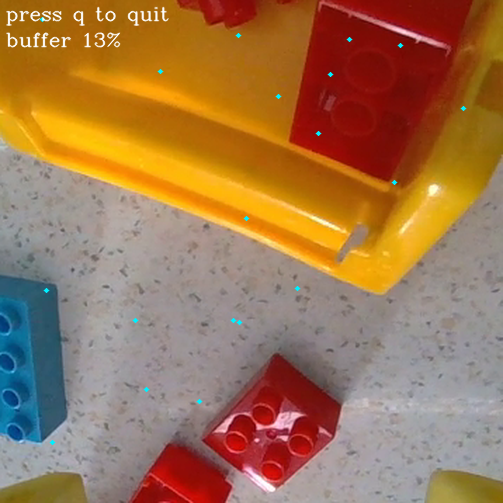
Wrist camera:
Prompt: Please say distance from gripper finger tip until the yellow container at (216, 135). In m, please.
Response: 0.093

